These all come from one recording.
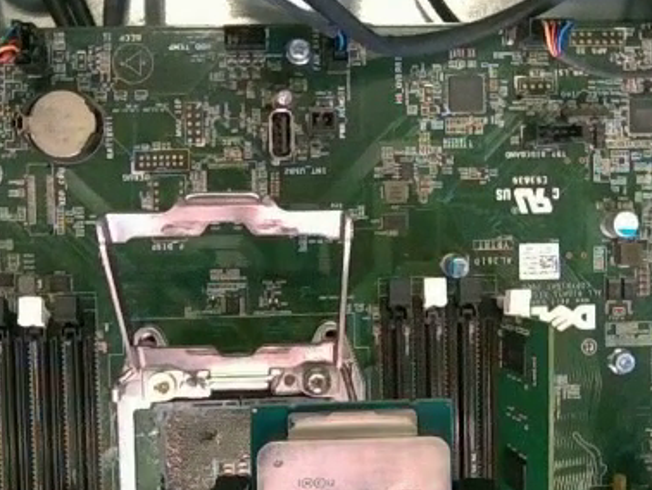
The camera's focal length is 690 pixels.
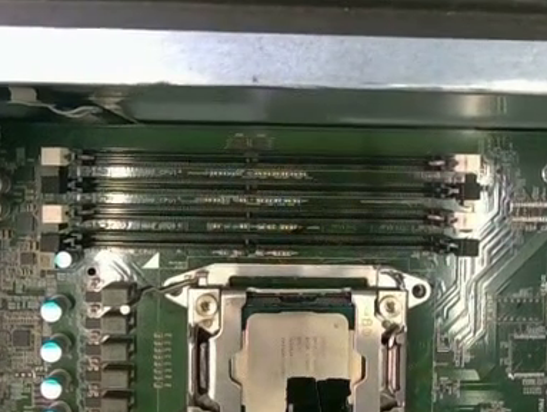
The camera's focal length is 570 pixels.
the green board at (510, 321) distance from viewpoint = 223 mm
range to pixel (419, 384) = 224 mm
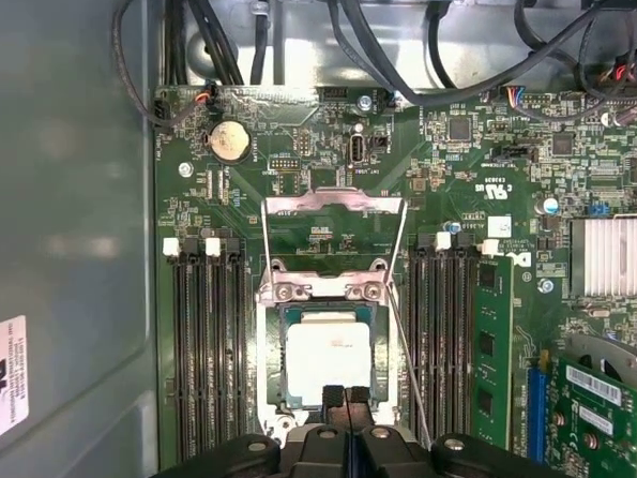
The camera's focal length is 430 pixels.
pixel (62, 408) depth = 141 mm
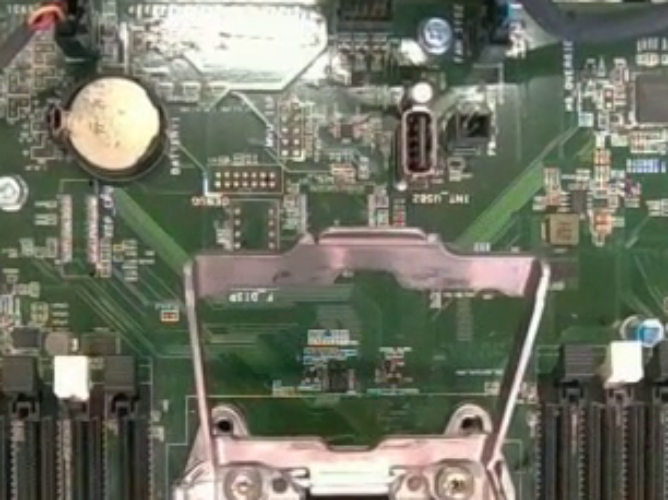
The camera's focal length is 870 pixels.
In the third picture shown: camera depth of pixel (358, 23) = 166 mm
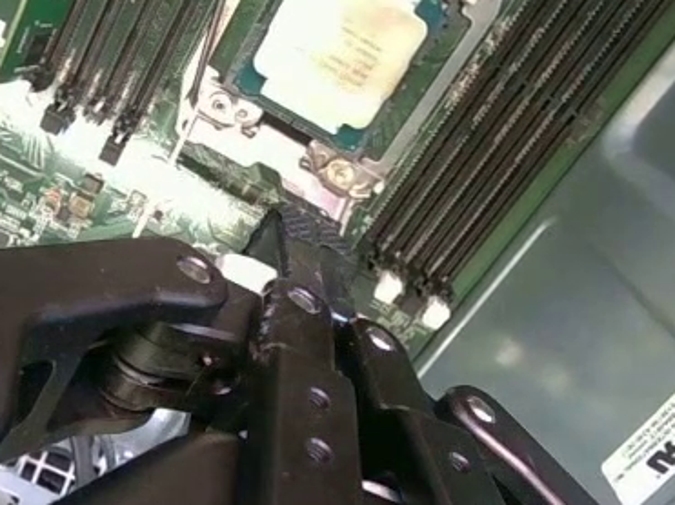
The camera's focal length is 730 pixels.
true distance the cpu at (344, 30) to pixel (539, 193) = 90 mm
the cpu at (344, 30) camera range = 224 mm
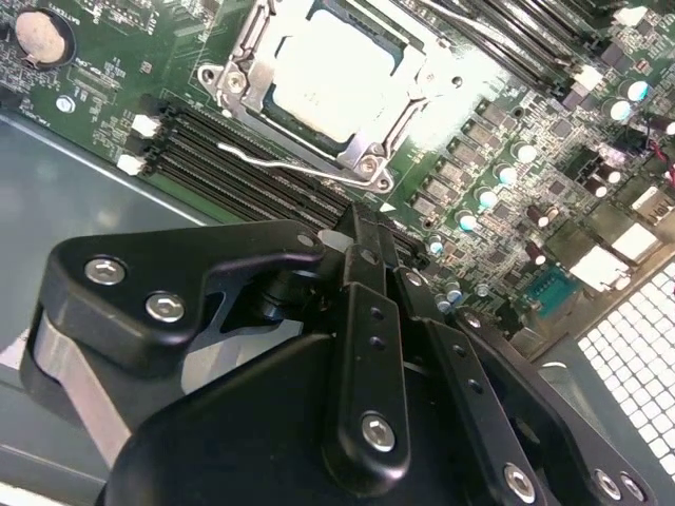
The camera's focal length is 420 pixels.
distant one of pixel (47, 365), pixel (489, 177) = pixel (489, 177)
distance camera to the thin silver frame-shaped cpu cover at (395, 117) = 185 mm
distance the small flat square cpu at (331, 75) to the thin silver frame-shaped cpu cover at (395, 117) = 33 mm
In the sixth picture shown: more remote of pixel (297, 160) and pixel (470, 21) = pixel (297, 160)
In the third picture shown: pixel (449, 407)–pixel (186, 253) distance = 161 mm
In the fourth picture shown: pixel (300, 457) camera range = 185 mm
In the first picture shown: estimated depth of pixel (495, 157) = 214 mm
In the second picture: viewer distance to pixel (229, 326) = 213 mm
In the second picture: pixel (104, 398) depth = 214 mm
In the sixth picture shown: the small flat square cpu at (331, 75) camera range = 175 mm
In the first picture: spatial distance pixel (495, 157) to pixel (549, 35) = 39 mm
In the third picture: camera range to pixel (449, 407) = 229 mm
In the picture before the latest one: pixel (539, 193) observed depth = 262 mm
